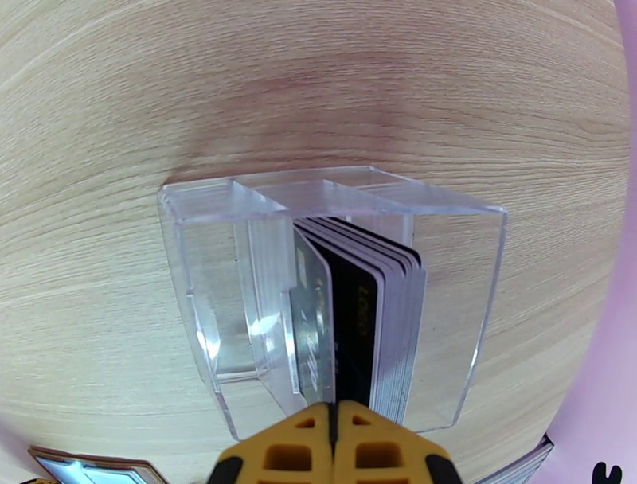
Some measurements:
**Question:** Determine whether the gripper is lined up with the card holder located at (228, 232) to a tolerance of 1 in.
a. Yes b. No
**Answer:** b

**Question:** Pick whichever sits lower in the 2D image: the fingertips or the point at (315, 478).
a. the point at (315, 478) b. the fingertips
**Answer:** a

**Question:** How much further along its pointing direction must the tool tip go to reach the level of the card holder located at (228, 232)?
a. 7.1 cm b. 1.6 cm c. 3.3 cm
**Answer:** a

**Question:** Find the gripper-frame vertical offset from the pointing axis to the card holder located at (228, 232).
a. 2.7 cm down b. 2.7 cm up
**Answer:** b

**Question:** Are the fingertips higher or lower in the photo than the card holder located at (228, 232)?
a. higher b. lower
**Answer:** b

